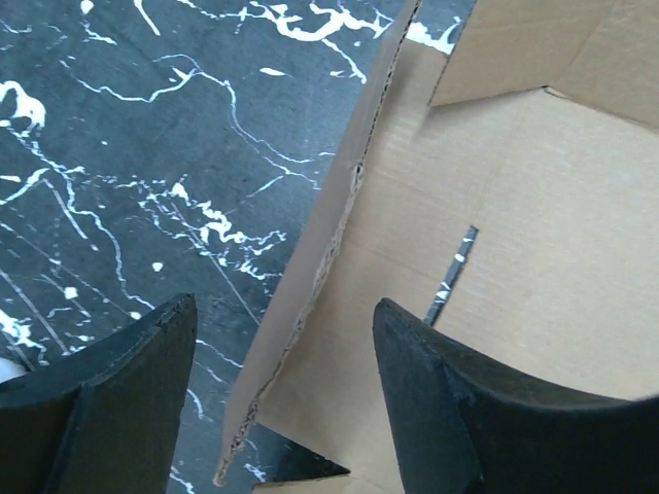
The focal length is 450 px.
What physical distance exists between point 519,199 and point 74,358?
170mm

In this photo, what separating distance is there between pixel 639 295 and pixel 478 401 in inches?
6.09

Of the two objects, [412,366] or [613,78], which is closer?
[412,366]

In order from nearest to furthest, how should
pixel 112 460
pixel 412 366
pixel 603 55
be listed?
pixel 112 460
pixel 412 366
pixel 603 55

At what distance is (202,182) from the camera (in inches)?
7.84

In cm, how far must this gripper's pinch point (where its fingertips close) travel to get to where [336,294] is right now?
5.2

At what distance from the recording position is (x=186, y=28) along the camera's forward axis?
19.5 centimetres

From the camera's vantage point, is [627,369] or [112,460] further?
[627,369]

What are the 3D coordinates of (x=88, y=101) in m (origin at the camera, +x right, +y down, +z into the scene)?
(-0.115, -0.069, 0.201)

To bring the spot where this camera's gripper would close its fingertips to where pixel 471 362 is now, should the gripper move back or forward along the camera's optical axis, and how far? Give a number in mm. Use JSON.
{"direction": "back", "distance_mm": 57}

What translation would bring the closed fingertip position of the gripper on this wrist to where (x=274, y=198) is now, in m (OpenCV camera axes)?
(-0.009, -0.041, 0.049)

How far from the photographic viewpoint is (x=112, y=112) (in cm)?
20.1

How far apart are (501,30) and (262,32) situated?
9.9 centimetres

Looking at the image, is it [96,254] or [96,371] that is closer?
[96,371]

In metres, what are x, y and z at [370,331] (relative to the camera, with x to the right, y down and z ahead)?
(0.017, 0.037, 0.197)

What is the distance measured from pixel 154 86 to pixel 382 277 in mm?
134

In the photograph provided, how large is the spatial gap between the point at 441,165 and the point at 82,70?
171mm

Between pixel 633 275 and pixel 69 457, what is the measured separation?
0.20 meters

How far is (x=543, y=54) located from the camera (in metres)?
0.17

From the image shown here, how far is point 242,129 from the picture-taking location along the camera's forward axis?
0.643 ft

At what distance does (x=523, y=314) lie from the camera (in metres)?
0.19

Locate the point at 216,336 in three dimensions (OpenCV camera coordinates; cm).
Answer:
(-5.3, 4.2, 20.3)

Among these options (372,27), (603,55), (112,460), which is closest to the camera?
(112,460)

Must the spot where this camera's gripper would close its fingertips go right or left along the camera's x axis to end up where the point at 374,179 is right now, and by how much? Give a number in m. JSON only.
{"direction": "right", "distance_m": 0.034}

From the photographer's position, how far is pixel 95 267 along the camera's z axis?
206 mm

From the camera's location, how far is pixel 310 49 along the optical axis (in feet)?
0.63

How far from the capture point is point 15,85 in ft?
0.67
